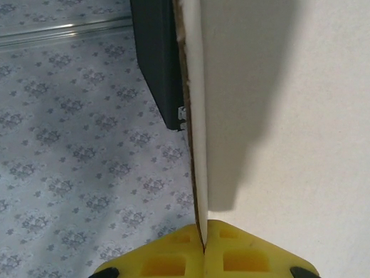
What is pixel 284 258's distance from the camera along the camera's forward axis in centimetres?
6.7

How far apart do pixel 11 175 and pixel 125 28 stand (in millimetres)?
433

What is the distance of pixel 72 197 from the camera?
2.057ft

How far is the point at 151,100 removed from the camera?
69.9 centimetres

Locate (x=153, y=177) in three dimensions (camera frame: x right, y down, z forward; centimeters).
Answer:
(-7.2, 9.2, 66.8)

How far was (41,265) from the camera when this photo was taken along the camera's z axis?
23.32 inches

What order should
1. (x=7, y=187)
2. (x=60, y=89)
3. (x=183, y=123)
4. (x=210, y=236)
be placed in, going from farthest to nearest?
(x=60, y=89) → (x=7, y=187) → (x=183, y=123) → (x=210, y=236)

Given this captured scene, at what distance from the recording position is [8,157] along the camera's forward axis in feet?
2.02

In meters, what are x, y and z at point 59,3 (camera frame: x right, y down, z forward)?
(-0.268, -0.291, 0.599)

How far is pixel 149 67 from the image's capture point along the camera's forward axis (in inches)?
18.11

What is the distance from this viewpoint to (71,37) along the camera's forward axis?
0.68 meters

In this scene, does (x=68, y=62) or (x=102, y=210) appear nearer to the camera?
(x=102, y=210)

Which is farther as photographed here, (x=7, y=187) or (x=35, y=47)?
(x=35, y=47)

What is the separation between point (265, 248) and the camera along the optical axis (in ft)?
0.23

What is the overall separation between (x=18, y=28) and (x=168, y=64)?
18.75 inches

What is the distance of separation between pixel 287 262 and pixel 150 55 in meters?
0.40

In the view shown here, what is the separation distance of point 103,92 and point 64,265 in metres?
0.39
